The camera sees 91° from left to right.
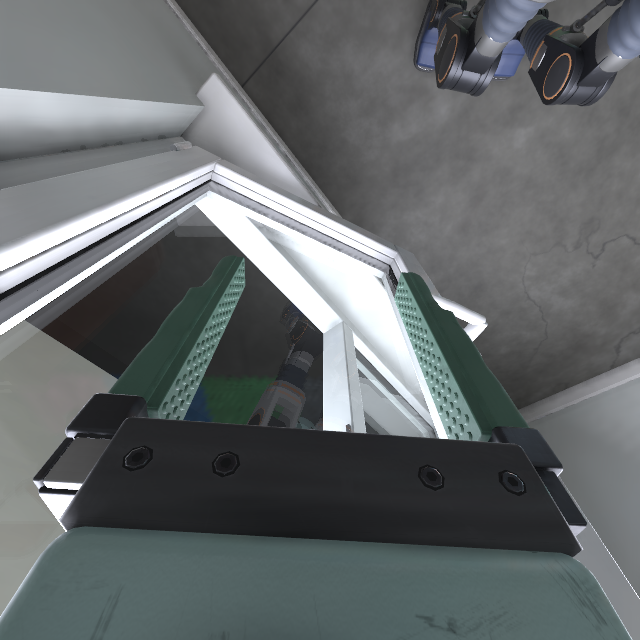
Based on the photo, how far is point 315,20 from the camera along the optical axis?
3.369 feet

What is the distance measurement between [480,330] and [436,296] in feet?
0.28

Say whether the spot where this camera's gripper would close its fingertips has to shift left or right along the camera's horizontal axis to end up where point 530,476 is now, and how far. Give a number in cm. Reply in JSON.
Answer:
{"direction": "right", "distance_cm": 3.9}

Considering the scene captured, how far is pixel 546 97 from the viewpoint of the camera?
0.79 meters

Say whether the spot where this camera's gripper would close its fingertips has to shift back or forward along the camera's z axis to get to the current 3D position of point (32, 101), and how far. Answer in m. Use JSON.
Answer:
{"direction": "forward", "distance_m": 0.118}

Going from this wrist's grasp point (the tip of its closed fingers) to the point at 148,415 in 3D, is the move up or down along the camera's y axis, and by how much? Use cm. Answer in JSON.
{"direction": "down", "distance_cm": 4.6}

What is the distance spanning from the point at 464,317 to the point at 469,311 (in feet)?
0.03

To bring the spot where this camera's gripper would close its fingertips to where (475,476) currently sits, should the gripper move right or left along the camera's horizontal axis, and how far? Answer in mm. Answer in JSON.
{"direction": "right", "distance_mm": 28}

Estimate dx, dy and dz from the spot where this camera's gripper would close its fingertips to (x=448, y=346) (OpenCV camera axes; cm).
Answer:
(4.4, 3.1, -5.7)

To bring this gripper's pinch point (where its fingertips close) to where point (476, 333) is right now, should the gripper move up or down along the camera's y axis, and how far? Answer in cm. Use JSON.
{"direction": "down", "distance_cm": 4.1}

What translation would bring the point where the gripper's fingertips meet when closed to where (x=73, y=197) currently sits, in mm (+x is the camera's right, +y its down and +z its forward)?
(-243, -99, 142)

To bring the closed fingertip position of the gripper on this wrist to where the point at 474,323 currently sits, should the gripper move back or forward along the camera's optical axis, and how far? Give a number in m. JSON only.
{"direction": "forward", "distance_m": 0.274}

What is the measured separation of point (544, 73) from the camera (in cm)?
79.9

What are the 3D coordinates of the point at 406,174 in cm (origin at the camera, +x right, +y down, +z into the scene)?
(35.2, -59.2, 127.5)

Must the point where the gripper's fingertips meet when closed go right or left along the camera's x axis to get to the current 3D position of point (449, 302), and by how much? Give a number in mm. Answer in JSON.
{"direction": "right", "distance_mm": 175}

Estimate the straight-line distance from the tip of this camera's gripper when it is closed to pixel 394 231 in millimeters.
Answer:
1333

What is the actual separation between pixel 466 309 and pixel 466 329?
0.121ft

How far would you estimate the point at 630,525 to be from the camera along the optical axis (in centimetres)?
139.0

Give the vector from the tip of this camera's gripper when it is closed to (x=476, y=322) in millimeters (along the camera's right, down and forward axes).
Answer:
(218, 25, 272)

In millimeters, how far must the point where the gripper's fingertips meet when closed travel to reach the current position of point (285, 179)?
671
